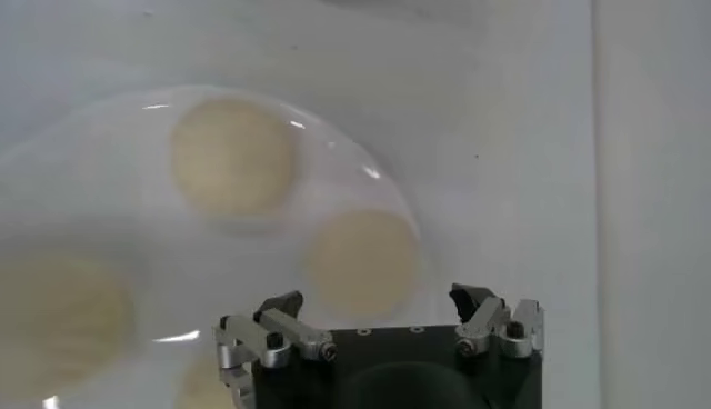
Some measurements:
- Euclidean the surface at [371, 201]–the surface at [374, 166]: 30 millimetres
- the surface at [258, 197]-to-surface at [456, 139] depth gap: 79 millimetres
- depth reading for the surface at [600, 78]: 426 millimetres
